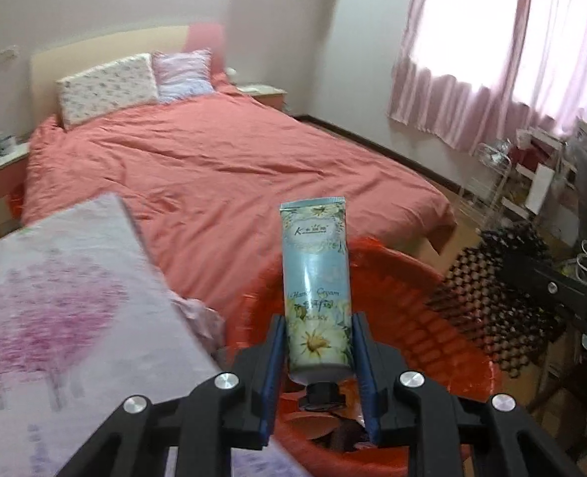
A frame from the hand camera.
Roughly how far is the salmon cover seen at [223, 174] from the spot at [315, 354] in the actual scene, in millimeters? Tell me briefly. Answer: It's about 981 mm.
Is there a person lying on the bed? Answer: No, nobody is lying on the bed.
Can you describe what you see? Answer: My black gripper is holding a floral hand cream tube over a red-orange bin, with a patterned white and purple surface to the left and a bed with a coral cover behind.
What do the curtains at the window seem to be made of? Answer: Thin fabric.
